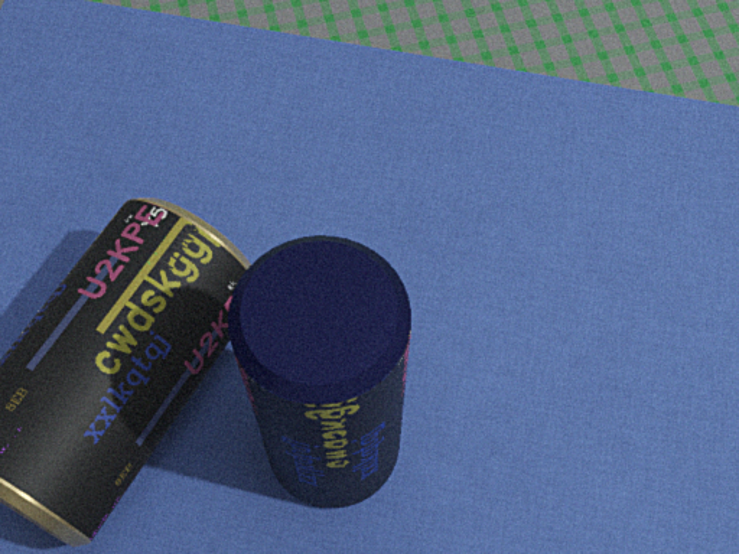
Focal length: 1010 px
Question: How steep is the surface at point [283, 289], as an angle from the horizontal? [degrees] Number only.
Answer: 0

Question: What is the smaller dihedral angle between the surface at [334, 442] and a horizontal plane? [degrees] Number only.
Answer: 90

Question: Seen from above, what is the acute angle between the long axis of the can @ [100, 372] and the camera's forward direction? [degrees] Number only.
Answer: 30

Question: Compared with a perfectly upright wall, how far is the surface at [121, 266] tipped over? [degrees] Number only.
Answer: 81

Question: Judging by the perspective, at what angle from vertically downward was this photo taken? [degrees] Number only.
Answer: 26

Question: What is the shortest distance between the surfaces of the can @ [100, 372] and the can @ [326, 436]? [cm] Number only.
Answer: 2.6

